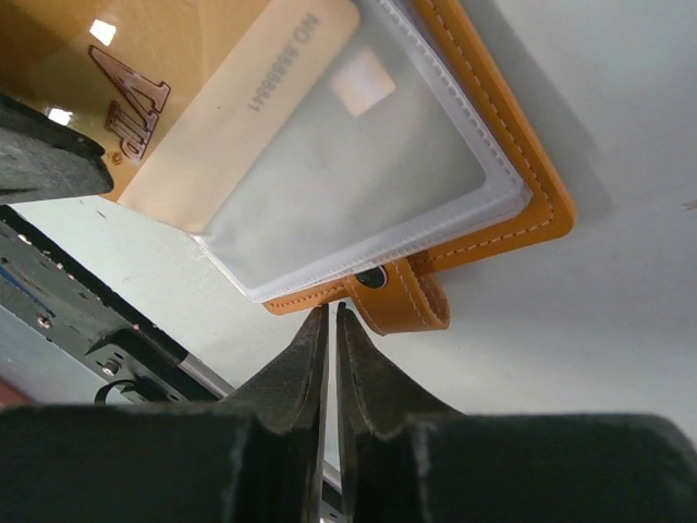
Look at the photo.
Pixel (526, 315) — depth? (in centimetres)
approx. 12.5 centimetres
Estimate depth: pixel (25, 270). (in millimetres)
approx. 248 millimetres
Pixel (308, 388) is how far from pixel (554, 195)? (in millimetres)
approx. 57 millimetres
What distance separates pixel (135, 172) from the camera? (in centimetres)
approx. 11.4 centimetres
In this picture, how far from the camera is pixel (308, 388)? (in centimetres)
approx. 8.3 centimetres
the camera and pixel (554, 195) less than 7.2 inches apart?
yes
